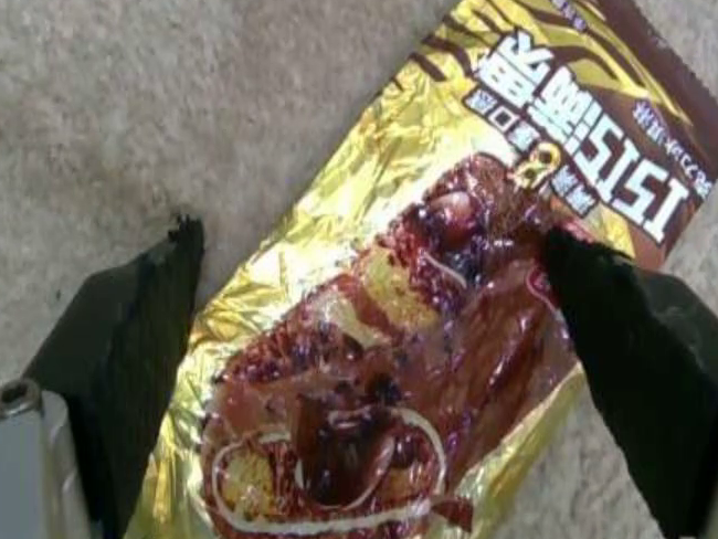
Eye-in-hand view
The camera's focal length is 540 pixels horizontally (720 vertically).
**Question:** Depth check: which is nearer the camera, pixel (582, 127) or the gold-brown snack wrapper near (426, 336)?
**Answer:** the gold-brown snack wrapper near (426, 336)

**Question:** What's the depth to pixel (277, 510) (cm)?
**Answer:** ~13 cm

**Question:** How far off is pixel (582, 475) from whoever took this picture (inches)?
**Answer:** ~6 in

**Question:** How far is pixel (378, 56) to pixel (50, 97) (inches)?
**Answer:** ~3 in

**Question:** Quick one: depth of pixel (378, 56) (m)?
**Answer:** ~0.16 m

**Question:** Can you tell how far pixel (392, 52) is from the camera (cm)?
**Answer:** ~16 cm

